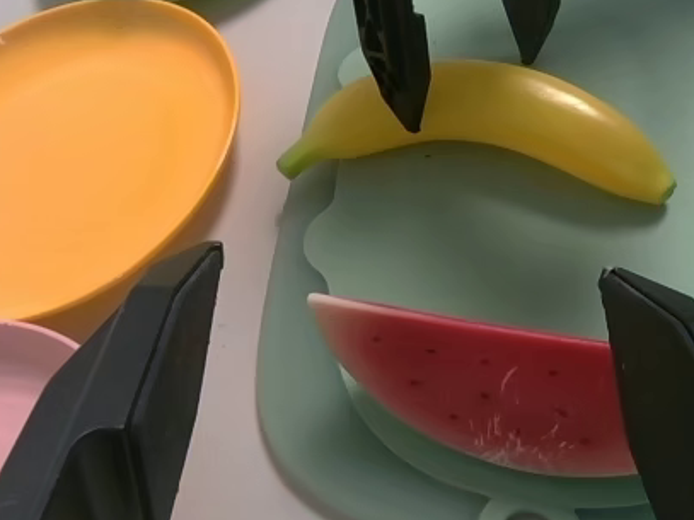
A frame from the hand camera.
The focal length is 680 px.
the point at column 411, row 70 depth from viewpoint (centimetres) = 25.6
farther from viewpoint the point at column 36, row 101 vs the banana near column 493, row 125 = point at column 36, row 101
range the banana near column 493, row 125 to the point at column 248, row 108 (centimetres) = 13.5
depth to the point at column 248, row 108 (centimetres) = 34.5
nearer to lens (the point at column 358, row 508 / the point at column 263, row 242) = point at column 358, row 508
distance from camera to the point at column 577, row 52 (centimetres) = 31.2
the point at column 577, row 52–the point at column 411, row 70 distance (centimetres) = 10.4
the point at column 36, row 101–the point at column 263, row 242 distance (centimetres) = 17.5
